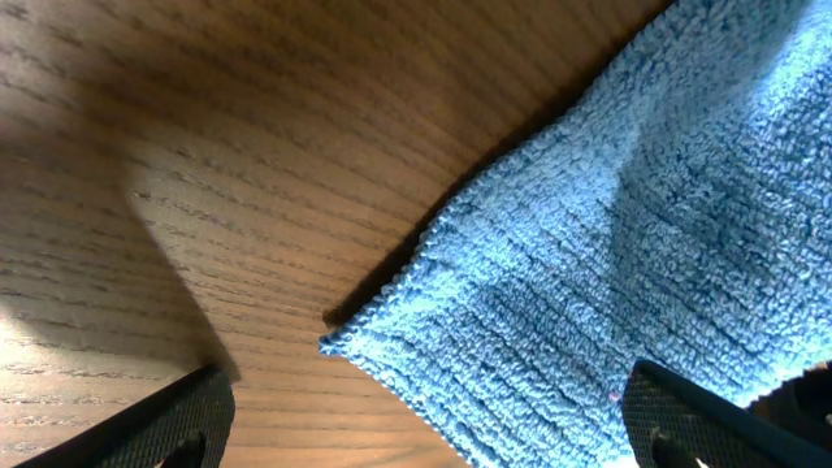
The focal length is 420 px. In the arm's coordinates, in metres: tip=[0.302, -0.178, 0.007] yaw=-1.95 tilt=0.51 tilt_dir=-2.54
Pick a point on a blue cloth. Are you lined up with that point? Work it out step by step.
Blue cloth: at (631, 246)
Going straight down, the gripper lands at: (394, 343)
Error right in the picture ~ 0.061 m
Error up in the picture ~ 0.016 m
Picture right, in the arm's axes = (cos(yaw), sin(yaw)) = (cos(-1.95), sin(-1.95)) = (-0.370, -0.929)
Picture up, in the arm's axes = (-sin(yaw), cos(yaw)) = (0.929, -0.370)
Move = error right * picture right + error up * picture up = 0.061 * (-0.370, -0.929) + 0.016 * (0.929, -0.370) = (-0.008, -0.063) m
Target = tip + move = (0.302, -0.178) + (-0.008, -0.063) = (0.294, -0.241) m
Distance to move = sqrt((-0.008)**2 + (-0.063)**2) = 0.064 m
Lined up (within 0.02 m)? 0.064 >= 0.02, so no
